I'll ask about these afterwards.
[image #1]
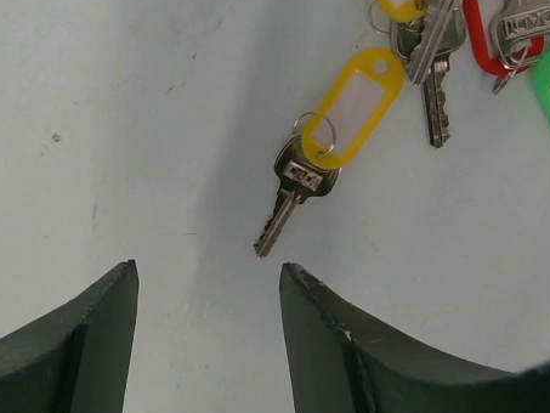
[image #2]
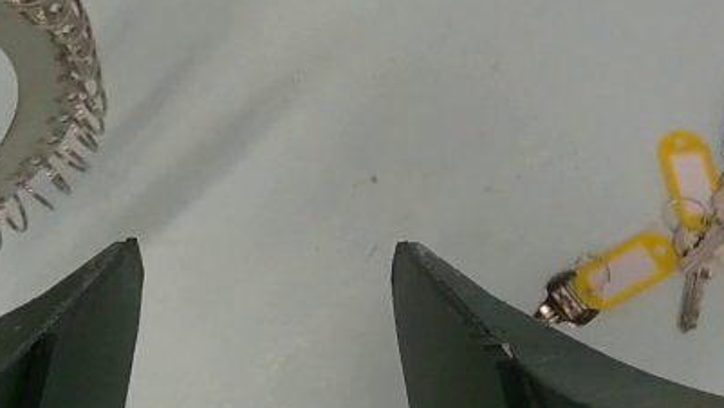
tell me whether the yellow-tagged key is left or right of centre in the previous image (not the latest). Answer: right
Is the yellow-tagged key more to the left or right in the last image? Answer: right
